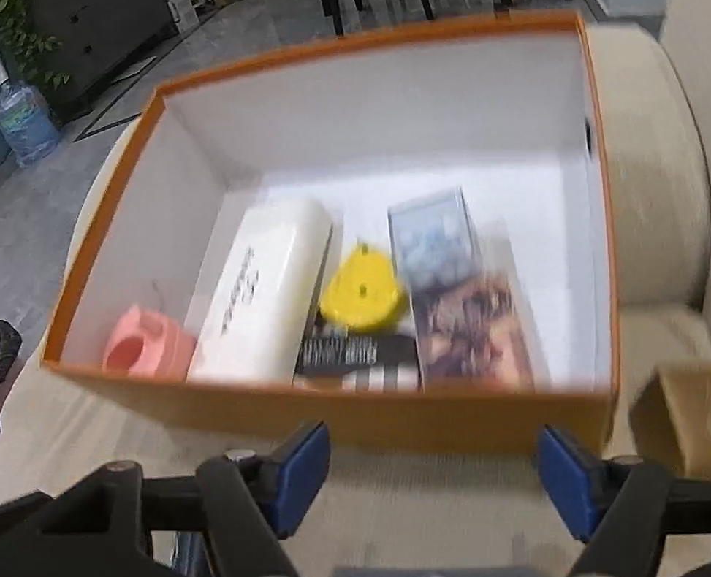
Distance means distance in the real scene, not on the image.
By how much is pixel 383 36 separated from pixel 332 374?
0.198 metres

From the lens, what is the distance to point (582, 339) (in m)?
0.284

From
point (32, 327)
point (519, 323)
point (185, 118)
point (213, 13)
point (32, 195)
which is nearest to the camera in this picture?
point (519, 323)

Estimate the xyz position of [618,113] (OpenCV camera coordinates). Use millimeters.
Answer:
(190, -132, 355)

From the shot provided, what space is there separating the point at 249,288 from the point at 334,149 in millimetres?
128

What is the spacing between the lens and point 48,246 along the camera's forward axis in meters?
1.657

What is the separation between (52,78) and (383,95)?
9.483 ft

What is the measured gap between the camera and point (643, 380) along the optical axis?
28.5cm

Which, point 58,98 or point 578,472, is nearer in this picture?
point 578,472

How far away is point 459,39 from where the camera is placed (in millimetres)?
287

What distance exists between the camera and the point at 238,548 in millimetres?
68

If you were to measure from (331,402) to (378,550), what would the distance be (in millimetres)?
97

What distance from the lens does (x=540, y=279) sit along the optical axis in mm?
313

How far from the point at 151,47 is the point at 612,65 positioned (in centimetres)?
361.3

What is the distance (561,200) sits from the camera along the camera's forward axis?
1.093 feet

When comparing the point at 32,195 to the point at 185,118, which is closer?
the point at 185,118

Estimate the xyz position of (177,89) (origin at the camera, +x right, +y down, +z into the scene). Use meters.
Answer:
(-0.130, -0.140, 0.358)

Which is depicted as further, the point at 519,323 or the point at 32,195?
the point at 32,195

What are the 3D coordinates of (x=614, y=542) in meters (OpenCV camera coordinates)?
(0.035, 0.035, 0.063)

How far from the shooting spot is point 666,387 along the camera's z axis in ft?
0.735

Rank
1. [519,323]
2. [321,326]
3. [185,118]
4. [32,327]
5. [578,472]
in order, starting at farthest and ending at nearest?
[32,327]
[185,118]
[321,326]
[519,323]
[578,472]

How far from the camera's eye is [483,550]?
23.6cm

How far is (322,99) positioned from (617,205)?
0.211 metres
